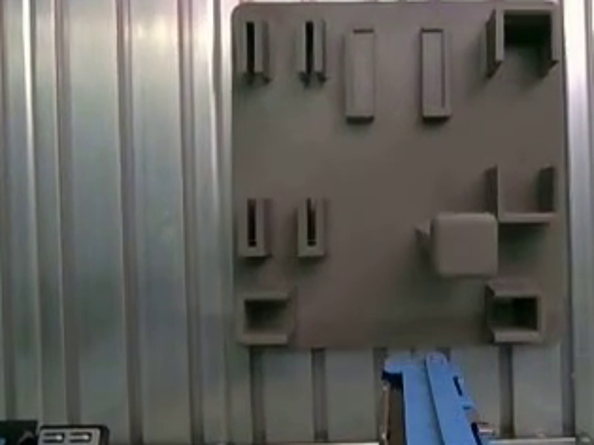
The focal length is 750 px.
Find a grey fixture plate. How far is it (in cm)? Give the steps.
Location: (400, 127)
Endpoints: (397, 4), (402, 345)
Size in the image = √((402 − 397)² + (345 − 4)²) = 341 px
Actual size ≈ 21.4 cm
Depth = focal length × actual size ÷ size in the image = 750 × 21.4 ÷ 341 = 47.1 cm
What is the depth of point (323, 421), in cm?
47.8
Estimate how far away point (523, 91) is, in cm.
46.7
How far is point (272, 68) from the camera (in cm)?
46.4
